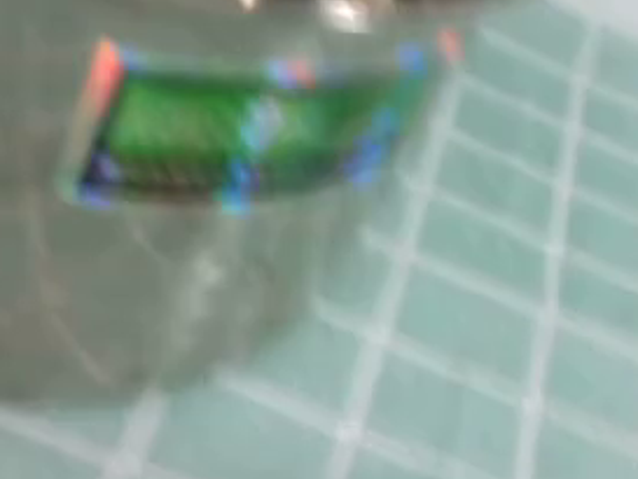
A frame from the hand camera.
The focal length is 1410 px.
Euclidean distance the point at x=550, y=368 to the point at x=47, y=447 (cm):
15.6
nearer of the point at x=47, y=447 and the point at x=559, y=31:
point at x=47, y=447
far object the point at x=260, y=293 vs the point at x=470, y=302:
point at x=470, y=302
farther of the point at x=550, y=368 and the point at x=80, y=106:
point at x=550, y=368
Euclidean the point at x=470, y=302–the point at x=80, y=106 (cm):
18.2
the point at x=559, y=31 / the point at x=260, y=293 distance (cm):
26.8
